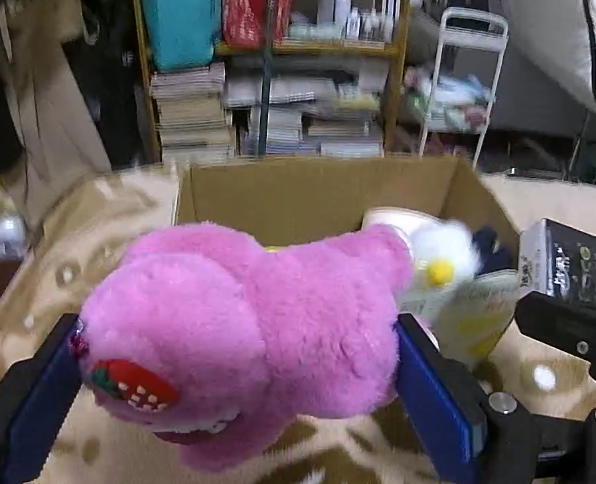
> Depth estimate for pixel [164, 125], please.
1.024 m
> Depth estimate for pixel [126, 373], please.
0.087 m
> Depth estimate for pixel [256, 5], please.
0.856 m
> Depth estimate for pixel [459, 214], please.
0.352 m
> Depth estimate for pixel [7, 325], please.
0.320 m
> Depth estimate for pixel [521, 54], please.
1.244 m
